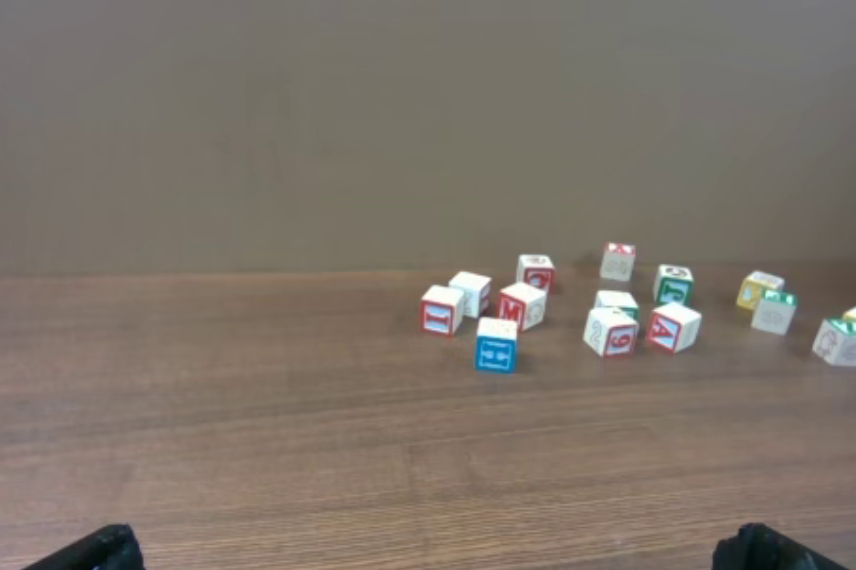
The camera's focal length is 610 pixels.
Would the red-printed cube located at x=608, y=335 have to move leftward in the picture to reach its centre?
yes
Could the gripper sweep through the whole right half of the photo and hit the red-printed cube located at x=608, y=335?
yes
